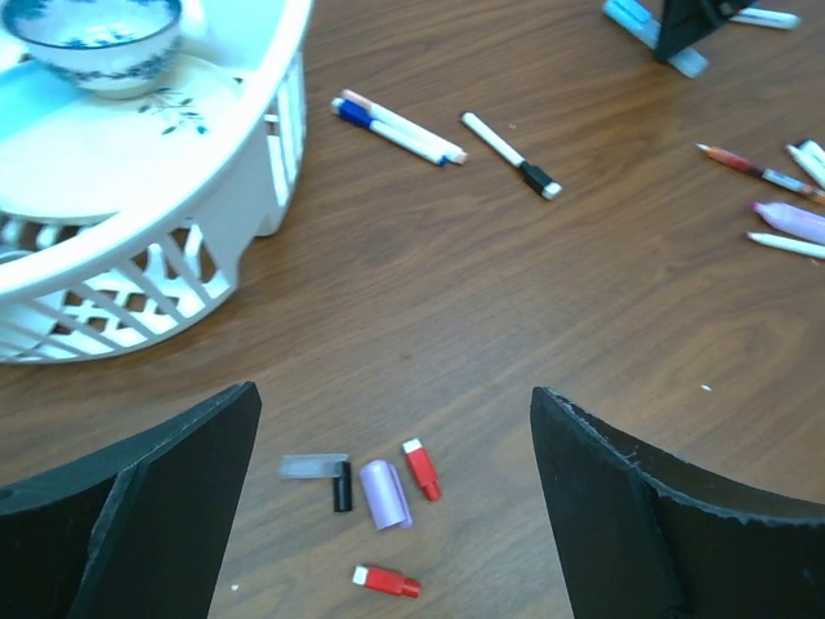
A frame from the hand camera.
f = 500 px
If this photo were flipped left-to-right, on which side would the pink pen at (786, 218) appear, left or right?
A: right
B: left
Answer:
B
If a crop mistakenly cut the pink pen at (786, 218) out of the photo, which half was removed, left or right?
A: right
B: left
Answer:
A
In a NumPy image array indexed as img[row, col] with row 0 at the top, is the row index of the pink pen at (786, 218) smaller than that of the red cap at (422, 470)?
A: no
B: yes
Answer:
B
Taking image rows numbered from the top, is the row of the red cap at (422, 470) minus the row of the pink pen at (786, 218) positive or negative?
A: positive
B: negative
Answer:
A
